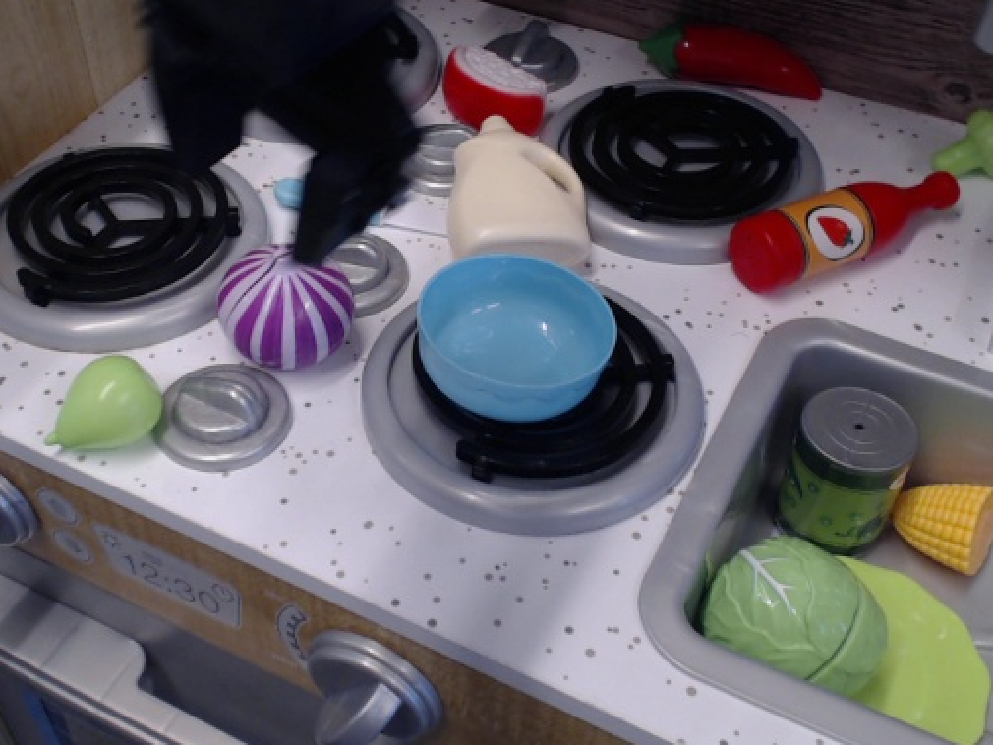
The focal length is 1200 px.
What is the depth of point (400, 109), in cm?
31.8
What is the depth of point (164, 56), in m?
0.340
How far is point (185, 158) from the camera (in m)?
0.372
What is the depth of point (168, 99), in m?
0.354
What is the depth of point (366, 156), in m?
0.322
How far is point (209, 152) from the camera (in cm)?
38.1
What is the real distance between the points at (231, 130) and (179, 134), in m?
0.024
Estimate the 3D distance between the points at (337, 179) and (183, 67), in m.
0.060
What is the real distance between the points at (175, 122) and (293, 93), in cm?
6.0
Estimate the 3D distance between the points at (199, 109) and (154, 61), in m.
0.021
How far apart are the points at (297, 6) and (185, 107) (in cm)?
7.3
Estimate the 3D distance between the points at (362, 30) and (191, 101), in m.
0.061
